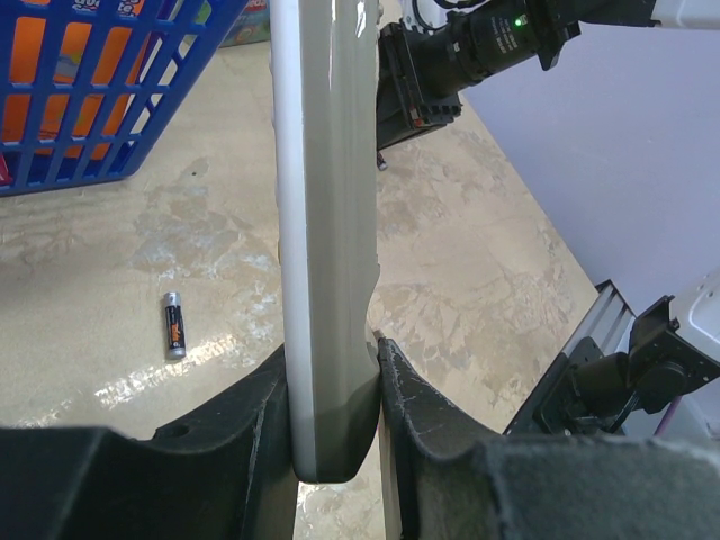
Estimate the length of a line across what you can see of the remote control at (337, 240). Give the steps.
True span: about 2.2 cm
Endpoints: (280, 241), (376, 240)
Span in the image = sqrt((376 - 280)^2 + (241 - 240)^2) = 96 px
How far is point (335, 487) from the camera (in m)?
0.294
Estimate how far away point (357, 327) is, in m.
0.099
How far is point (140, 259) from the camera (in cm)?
28.3
